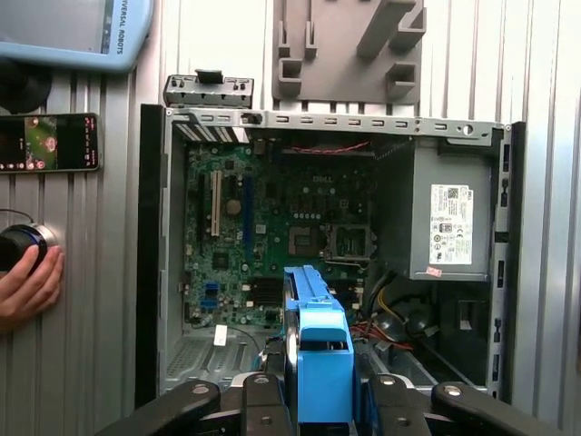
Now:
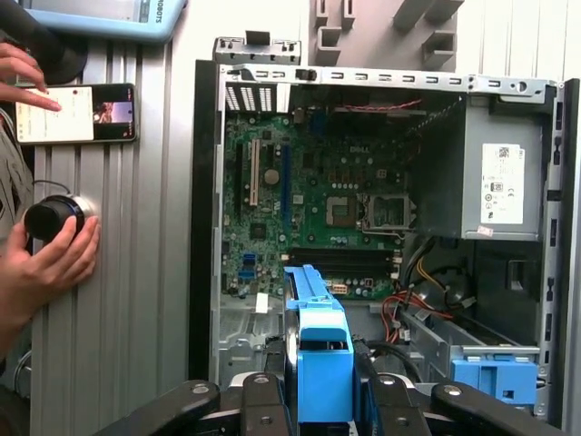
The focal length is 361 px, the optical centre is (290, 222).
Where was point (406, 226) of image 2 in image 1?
[367, 257]
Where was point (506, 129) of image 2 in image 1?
[454, 170]
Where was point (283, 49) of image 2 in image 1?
[235, 88]
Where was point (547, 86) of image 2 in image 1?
[494, 129]
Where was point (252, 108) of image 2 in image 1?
[213, 139]
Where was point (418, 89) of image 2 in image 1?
[363, 132]
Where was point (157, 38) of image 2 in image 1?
[119, 69]
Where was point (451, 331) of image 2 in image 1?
[410, 363]
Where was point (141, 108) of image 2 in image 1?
[104, 137]
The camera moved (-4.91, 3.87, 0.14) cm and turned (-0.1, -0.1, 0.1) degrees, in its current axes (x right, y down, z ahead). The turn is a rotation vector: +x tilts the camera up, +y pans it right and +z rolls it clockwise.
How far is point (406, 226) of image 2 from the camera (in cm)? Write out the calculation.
Match in image 1: (367, 257)
Lens distortion: small
Corrected for the turn = (367, 257) rotated by (0.1, 0.1, -0.1) degrees = (368, 256)
Disparity in x = 368 − 406 = -38 px
Pixels from centre = 368 − 290 = 78 px
Depth = (focal length × move right − pixels from centre × move ahead) ÷ disparity = (361 × (-4.91) − 78 × 0.14) ÷ (-38) = (-1772.51 − 10.92) ÷ (-38) = -1783.43 ÷ (-38) = 46.9 cm
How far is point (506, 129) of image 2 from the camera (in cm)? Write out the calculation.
Match in image 1: (454, 170)
Lens distortion: small
Corrected for the turn = (454, 170) rotated by (0.1, 0.1, -0.1) degrees = (455, 169)
Disparity in x = 455 − 506 = -51 px
Pixels from centre = 455 − 290 = 165 px
Depth = (focal length × move right − pixels from centre × move ahead) ÷ disparity = (361 × (-4.91) − 165 × 0.14) ÷ (-51) = (-1772.51 − 23.1) ÷ (-51) = -1795.61 ÷ (-51) = 35.2 cm
